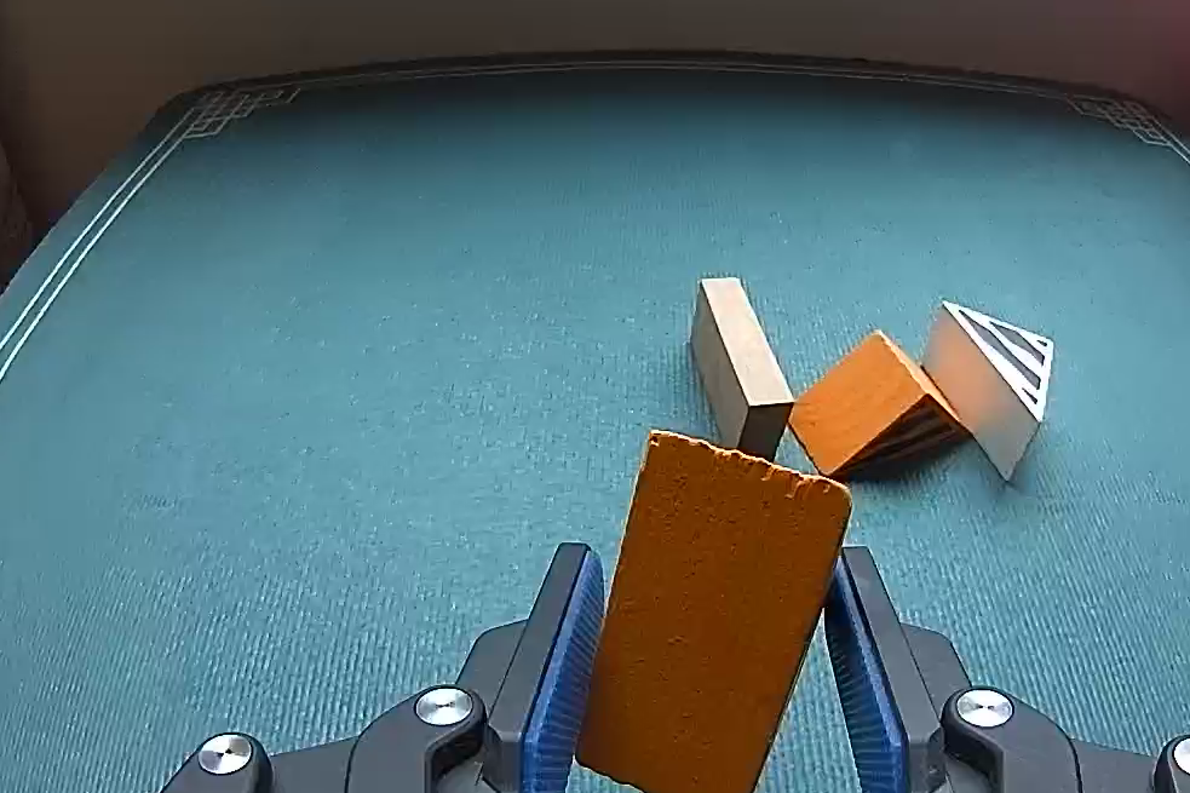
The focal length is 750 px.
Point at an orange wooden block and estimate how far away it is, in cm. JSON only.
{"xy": [730, 547], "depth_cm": 9.9}
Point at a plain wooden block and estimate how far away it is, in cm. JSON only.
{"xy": [743, 384], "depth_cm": 21.2}
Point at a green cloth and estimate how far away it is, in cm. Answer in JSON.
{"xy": [280, 427], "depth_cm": 21.8}
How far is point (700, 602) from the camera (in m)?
0.100
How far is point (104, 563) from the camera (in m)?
0.170
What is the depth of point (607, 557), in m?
0.197
